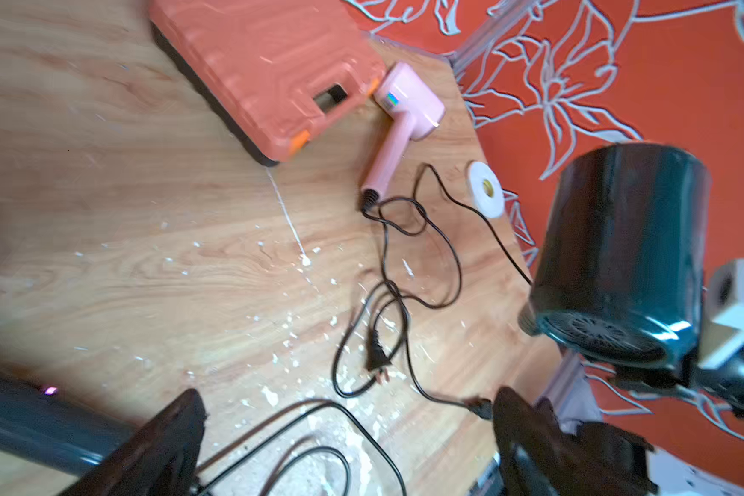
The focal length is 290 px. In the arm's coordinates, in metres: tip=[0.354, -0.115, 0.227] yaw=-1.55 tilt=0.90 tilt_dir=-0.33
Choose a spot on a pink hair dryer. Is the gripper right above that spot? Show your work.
Pink hair dryer: pixel (405, 96)
Where the gripper would land: (259, 370)
Offset right in the picture: about 0.170 m
Offset up in the picture: about 0.352 m
Picture right, in the arm's axes = (cos(yaw), sin(yaw)) = (cos(-1.55), sin(-1.55)) = (0.021, -1.000)
Picture up, in the arm's axes = (-sin(yaw), cos(yaw)) = (1.000, 0.021)
Move = offset right * picture right + offset up * picture up = 0.170 * (0.021, -1.000) + 0.352 * (1.000, 0.021) = (0.356, -0.163) m
Goal = tip + move = (0.354, -0.115) + (0.356, -0.163) = (0.710, -0.278) m
Length of the move = sqrt(0.356^2 + (-0.163)^2) = 0.392 m
Lined up (within 0.02 m)? 0.392 >= 0.02, so no
